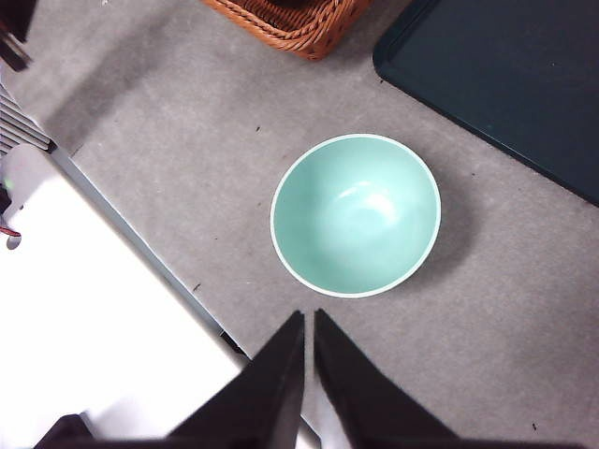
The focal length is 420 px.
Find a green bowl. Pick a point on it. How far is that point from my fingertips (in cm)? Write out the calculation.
Where the fingertips would meet: at (310, 324), depth ≈ 12.3 cm
Green bowl: at (356, 215), depth ≈ 34.5 cm
Forward = object depth - fingertip depth = 34.5 - 12.3 = 22.2 cm
Right of the fingertips ≈ 3.9 cm
Down from the fingertips ≈ -3.6 cm
Straight-line distance = sqrt(forward^2 + right^2 + down^2) = sqrt(22.2^2 + 3.9^2 + (-3.6)^2) = 22.8 cm
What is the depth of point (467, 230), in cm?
32.2
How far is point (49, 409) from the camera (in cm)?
37.5
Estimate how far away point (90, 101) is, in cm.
47.8
